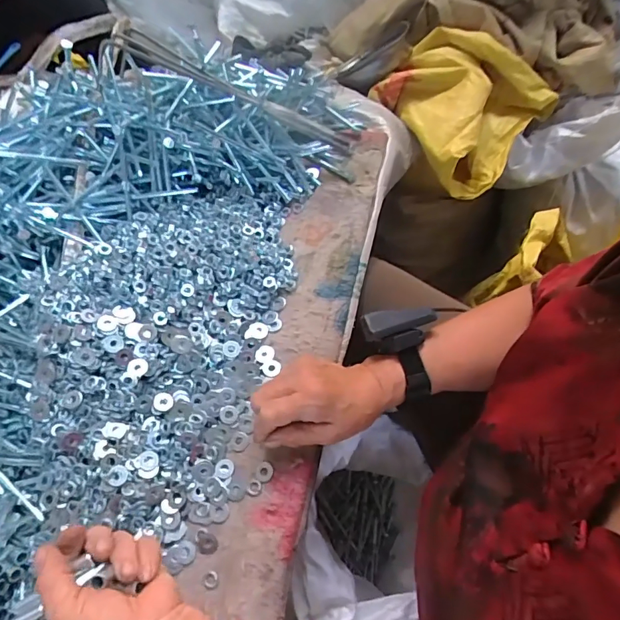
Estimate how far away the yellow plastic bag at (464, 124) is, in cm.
67.6
